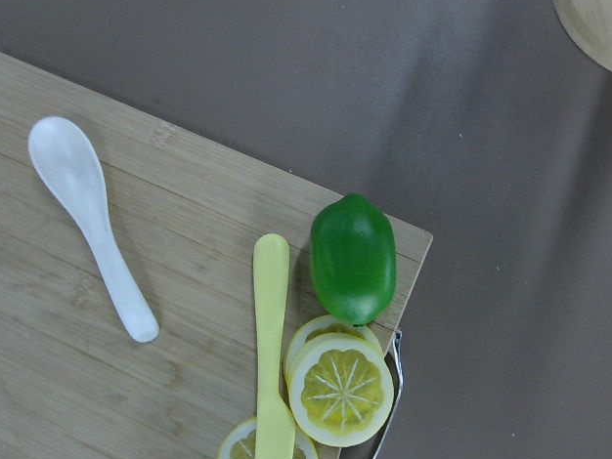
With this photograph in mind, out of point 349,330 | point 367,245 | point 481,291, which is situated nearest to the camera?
point 367,245

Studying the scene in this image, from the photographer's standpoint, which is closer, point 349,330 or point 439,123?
point 349,330

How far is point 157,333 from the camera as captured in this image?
10.87 inches

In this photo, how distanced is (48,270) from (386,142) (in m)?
0.234

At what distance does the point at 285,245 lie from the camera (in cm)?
27.6

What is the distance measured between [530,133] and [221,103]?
0.212 m

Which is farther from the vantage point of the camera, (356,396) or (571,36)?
(571,36)

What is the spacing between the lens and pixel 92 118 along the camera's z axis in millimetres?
300

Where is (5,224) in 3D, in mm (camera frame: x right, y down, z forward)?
(-194, -3, 292)

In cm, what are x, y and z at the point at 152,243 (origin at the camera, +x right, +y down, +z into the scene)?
(-9.7, 0.9, 28.6)

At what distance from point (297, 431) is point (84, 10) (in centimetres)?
32.5

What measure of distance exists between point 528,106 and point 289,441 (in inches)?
10.44

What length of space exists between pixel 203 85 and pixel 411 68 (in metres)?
0.145

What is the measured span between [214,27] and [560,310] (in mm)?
303

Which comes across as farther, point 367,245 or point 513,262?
point 513,262

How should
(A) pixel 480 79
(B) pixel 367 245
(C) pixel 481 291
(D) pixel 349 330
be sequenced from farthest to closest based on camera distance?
(A) pixel 480 79 → (C) pixel 481 291 → (D) pixel 349 330 → (B) pixel 367 245

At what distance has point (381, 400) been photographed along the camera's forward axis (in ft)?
0.823

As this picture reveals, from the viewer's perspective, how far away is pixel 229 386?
0.271 m

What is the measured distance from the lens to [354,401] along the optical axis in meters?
0.251

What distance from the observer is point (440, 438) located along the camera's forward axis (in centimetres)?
27.7

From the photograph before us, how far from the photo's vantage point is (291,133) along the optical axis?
12.20 inches

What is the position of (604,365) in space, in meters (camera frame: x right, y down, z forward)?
(0.187, 0.085, 0.280)

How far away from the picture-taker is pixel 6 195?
0.966 ft
